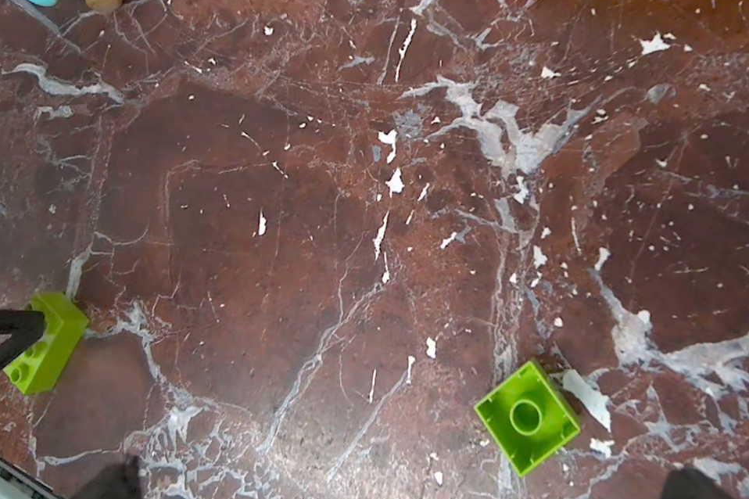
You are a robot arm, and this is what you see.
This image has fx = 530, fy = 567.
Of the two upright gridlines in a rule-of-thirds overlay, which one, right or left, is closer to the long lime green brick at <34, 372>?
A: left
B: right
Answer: A
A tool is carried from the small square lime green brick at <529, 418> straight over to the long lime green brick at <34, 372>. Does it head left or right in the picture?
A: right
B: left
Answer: B
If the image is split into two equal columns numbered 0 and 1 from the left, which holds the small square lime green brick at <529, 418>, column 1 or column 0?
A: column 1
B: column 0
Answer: A
